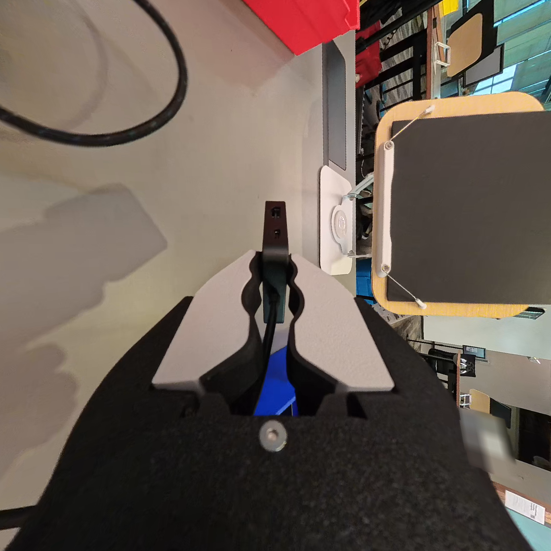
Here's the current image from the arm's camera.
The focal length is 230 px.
Question: Estimate how far from the lens the point at (448, 304) is. [mm]
Answer: Around 369 millimeters

Question: is the point at (131, 66) further away than 100 millimeters from cam
(yes/no)
Answer: Yes

Question: For this image, determine the depth of the point at (447, 61). [mm]
Answer: Around 2000 millimeters

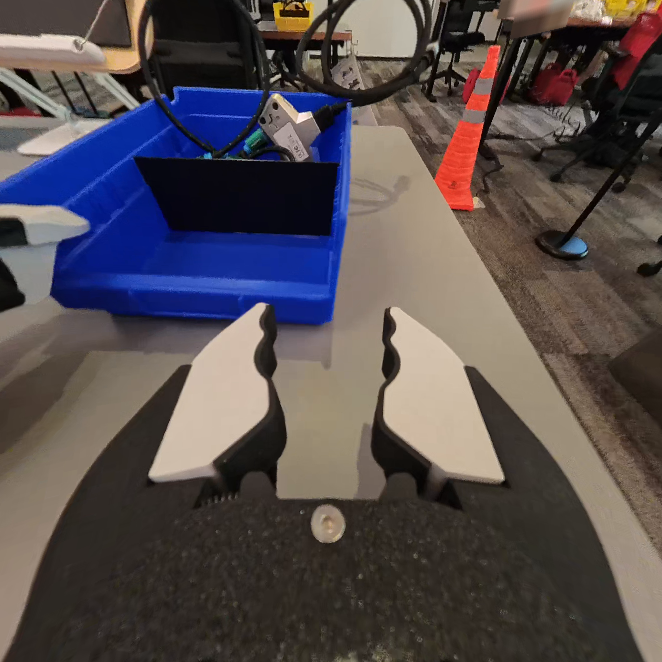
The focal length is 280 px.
Question: Estimate how far from the lens the point at (650, 174) is. [mm]
Answer: Around 2111 millimeters

Question: is the point at (172, 393) further away than 200 millimeters from cam
(yes/no)
Answer: No

Question: For this image, determine the depth of the point at (559, 324). [mm]
Answer: Around 1146 millimeters

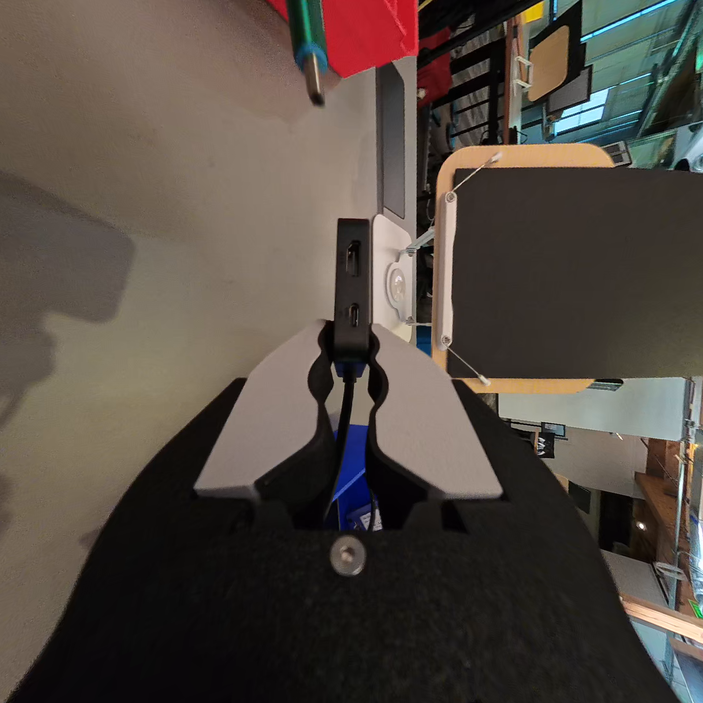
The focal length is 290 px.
Question: Estimate how far from the lens the point at (108, 13) is. [mm]
Answer: Around 193 millimeters

Question: is the point at (642, 328) further away than 800 millimeters from cam
(yes/no)
Answer: No

Question: For this image, determine the depth of the point at (269, 414). [mm]
Answer: Around 80 millimeters

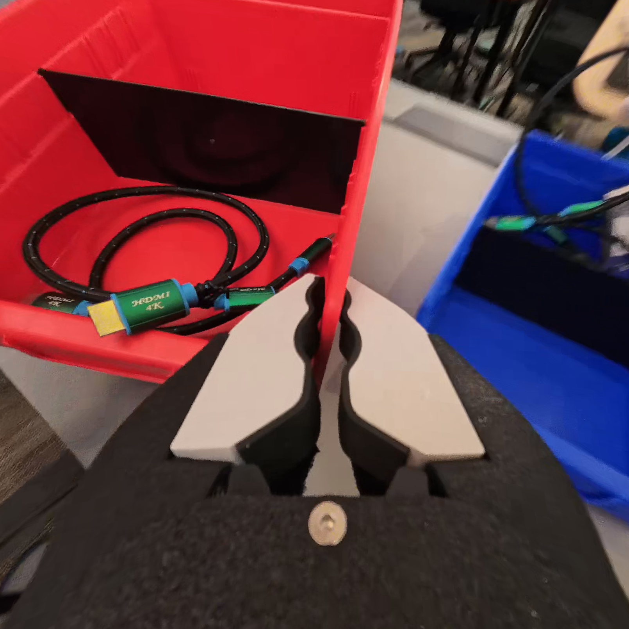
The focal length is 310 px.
Question: Estimate how far from the lens the point at (472, 377) is. [mm]
Answer: Around 79 millimeters

Question: is the point at (8, 489) further away than 1200 millimeters from cam
(yes/no)
Answer: No

Question: For this image, determine the depth of the point at (321, 457). [mm]
Answer: Around 222 millimeters

